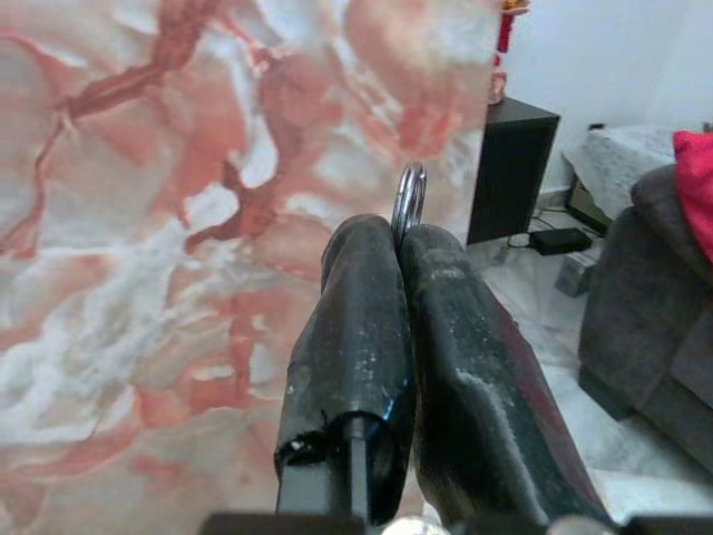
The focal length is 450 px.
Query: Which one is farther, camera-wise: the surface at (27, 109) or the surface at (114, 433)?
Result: surface at (114, 433)
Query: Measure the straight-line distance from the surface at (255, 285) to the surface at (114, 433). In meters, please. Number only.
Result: 0.129
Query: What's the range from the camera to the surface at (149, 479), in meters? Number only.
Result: 0.306
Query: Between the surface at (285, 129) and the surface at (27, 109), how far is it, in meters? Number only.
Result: 0.110
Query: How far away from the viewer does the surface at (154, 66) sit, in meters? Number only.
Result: 0.196
